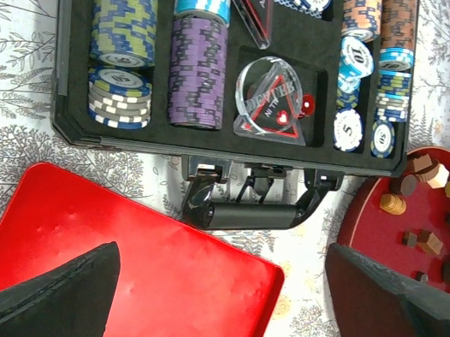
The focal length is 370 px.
**Question:** Using clock directions with 12 straight ahead, is the poker chip case at pixel (305, 36) nearer 3 o'clock or 9 o'clock for someone behind the camera facing the same way?
**Answer:** 3 o'clock

**Question:** Hit the poker chip case at pixel (305, 36) sideways toward the nearest side edge of the frame. Which way is that, right or left?
**Answer:** right

